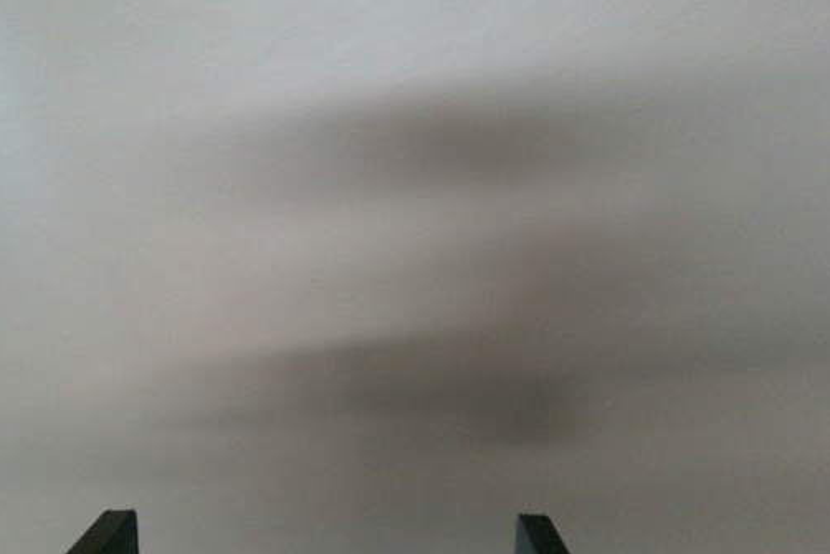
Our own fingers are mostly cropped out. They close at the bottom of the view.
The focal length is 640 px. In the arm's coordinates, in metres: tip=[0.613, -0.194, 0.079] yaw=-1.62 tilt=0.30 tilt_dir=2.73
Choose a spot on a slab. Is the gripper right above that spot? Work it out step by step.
Slab: pixel (326, 544)
Going straight down, the gripper lands at: (365, 372)
Offset right in the image: about -0.018 m
Offset up in the image: about -0.083 m
Image right, in the arm's axes = (cos(yaw), sin(yaw)) = (cos(-1.62), sin(-1.62)) = (-0.049, -0.999)
Image up, in the arm's axes = (-sin(yaw), cos(yaw)) = (0.999, -0.049)
Move = offset right * image right + offset up * image up = -0.018 * (-0.049, -0.999) + (-0.083) * (0.999, -0.049) = (-0.082, 0.022) m
New position = tip + move = (0.613, -0.194) + (-0.082, 0.022) = (0.531, -0.172) m
Distance to move = sqrt((-0.082)^2 + 0.022^2) = 0.085 m
Lined up (within 0.02 m)? 0.085 >= 0.02, so no
